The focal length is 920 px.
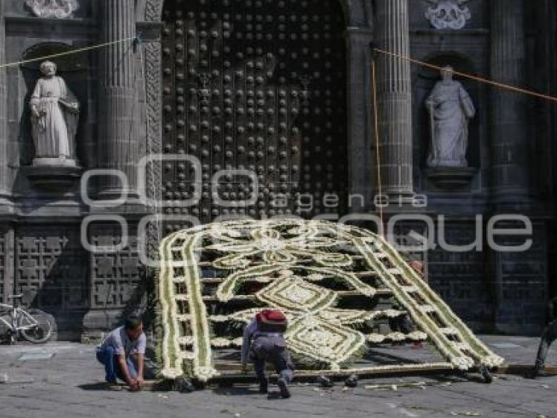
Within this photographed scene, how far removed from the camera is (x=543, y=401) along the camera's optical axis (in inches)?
331

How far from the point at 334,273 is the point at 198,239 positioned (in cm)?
194

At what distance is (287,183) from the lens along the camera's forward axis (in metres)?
15.6

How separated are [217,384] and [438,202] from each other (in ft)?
23.9

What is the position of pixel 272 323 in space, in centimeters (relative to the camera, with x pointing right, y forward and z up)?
(-5, 887, -111)

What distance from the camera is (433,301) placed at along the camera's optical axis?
1083 centimetres

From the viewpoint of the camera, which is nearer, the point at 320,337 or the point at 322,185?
the point at 320,337

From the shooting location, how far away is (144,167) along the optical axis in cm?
1478

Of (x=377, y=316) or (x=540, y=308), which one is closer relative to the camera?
(x=377, y=316)

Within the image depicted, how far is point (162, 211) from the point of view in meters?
15.1

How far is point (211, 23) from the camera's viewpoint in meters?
15.5

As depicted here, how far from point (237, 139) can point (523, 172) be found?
482 centimetres

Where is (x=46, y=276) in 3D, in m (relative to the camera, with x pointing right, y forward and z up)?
(-3.57, 14.14, -1.03)

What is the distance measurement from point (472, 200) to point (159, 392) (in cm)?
810

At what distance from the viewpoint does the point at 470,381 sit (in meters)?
9.47

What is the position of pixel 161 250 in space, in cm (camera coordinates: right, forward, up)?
(-148, 1158, -53)

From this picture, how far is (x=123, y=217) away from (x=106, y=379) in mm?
5052

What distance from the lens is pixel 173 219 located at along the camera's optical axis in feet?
49.7

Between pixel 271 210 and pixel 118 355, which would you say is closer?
pixel 118 355

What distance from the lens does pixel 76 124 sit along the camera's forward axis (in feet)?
47.8

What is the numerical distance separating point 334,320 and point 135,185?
5.40 m
